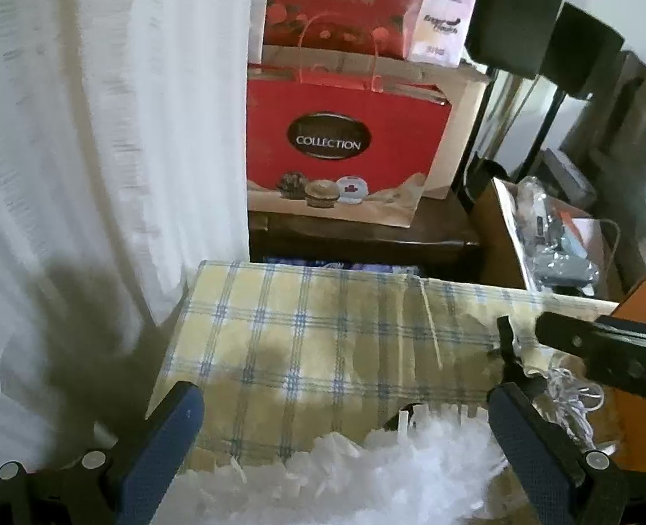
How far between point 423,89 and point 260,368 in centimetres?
44.1

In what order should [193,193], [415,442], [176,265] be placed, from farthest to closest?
1. [193,193]
2. [176,265]
3. [415,442]

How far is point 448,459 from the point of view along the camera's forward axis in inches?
4.93

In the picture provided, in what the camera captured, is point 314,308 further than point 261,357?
Yes

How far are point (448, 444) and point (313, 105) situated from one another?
0.43m

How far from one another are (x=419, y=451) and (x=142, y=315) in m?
0.32

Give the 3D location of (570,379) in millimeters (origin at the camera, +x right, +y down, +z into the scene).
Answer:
(188, 86, 208)

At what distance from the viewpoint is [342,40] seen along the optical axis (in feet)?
1.44

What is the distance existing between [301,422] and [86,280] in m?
0.20

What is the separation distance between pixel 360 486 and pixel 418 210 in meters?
0.58

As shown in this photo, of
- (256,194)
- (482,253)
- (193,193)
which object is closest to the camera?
(193,193)

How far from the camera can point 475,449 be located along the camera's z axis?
13.3cm

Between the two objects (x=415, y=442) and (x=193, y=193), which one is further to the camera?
(x=193, y=193)

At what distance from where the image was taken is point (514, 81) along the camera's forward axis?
0.79 meters

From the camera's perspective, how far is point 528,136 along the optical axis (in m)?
0.88

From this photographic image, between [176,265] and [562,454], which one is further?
[176,265]

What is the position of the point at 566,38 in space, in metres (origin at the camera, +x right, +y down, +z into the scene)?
(0.542, -0.532, 0.537)

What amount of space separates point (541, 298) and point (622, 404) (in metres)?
0.13

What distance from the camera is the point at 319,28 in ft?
1.40

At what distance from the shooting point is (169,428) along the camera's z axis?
0.08 m

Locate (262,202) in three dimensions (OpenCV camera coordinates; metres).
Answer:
(-0.098, -0.098, 0.560)

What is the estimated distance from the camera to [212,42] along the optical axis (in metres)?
0.25

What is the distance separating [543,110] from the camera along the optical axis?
80.8cm
